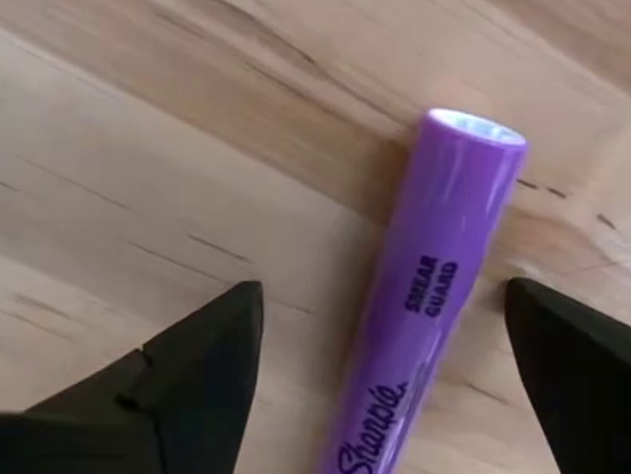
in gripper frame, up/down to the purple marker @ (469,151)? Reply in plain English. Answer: In the gripper frame, the vertical correction needed to align with the purple marker @ (469,151) is 3.6 cm up.
